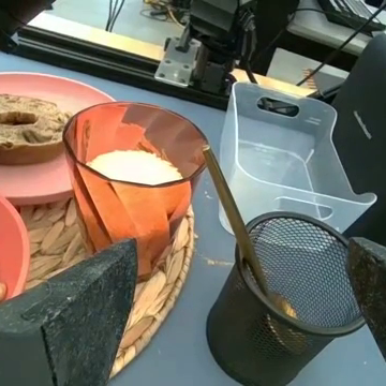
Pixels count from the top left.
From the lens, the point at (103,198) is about 19.5 centimetres away.
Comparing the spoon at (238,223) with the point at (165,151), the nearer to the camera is the spoon at (238,223).
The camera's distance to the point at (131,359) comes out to 23.3 centimetres.
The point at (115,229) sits 21.4 centimetres from the camera.
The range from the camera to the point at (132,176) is 24.2 centimetres.
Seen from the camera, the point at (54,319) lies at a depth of 6.2 centimetres.
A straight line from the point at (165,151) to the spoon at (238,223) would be 10.6 centimetres long.
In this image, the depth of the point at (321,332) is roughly 17.6 centimetres.
